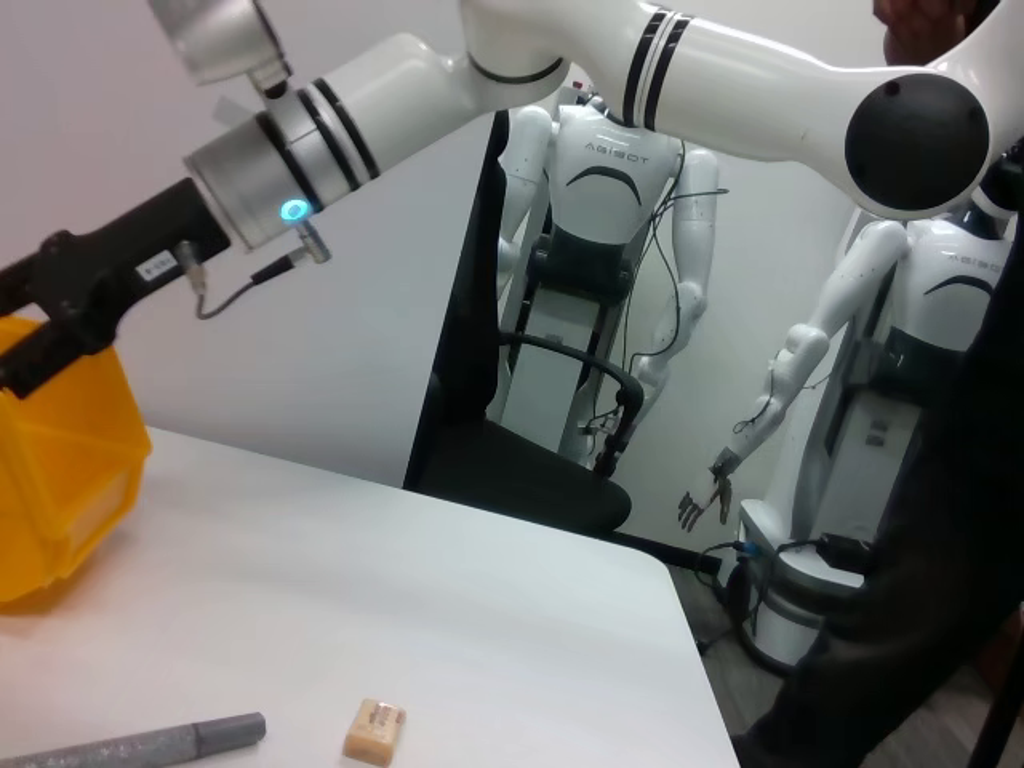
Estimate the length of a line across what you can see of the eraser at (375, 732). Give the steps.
Actual size ≈ 2.2 cm
Edge pixels: (351, 726), (397, 739)
Size in the image = √((397 - 351)² + (739 - 726)²) = 48 px
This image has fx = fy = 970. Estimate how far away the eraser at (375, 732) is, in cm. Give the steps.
Distance = focal length · actual size / size in the image = 970 · 2.2 / 48 = 44.5 cm
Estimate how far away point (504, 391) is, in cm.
262.1
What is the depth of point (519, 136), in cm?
231.0
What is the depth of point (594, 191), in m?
2.32
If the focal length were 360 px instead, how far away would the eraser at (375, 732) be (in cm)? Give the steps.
Distance = focal length · actual size / size in the image = 360 · 2.2 / 48 = 16.5 cm
